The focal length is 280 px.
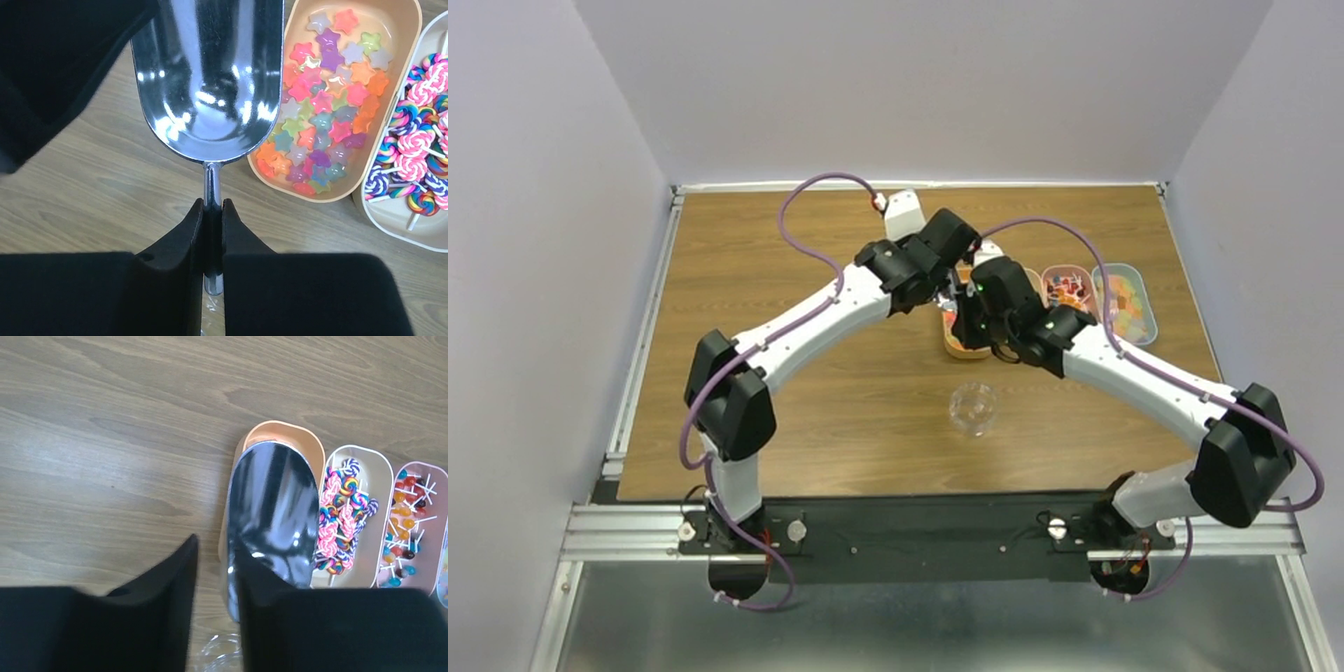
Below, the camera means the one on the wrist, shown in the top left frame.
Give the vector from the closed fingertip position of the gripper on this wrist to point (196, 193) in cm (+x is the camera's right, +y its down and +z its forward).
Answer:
(-2.5, 0.6, 14.7)

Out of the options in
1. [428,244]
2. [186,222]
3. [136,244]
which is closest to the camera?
[186,222]

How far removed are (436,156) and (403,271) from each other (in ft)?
0.370

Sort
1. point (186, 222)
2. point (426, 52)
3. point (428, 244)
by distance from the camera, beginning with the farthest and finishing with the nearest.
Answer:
point (426, 52)
point (428, 244)
point (186, 222)

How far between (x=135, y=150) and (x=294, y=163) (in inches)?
6.84

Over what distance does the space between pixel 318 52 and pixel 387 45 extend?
6.1 cm

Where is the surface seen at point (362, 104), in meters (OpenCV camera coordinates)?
(0.125, -0.059, 0.250)

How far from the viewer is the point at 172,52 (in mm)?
113

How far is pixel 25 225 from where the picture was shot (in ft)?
1.109

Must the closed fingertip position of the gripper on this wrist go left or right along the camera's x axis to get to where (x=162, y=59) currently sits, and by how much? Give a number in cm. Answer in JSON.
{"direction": "left", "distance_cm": 2.0}

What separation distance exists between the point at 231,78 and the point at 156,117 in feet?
0.120

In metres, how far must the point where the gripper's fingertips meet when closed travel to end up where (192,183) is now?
0.151

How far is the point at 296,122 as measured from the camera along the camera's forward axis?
264 mm

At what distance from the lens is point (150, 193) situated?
12.03 inches

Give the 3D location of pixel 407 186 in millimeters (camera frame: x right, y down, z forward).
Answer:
(153, 14, 230)

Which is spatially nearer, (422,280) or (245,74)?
(245,74)

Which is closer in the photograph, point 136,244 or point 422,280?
point 422,280

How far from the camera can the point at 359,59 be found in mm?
252

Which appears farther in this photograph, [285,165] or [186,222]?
[285,165]

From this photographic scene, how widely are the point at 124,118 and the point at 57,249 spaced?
0.180 m

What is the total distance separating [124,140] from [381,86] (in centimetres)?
26.5

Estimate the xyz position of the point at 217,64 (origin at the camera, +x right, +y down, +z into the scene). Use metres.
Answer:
(-0.004, -0.045, 0.117)

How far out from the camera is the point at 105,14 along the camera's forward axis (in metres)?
0.076

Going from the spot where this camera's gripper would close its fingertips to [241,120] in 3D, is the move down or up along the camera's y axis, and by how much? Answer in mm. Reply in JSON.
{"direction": "up", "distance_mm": 41}

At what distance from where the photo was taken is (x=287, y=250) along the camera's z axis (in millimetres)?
281

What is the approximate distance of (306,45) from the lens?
10.28 inches

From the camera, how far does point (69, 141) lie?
1.057ft
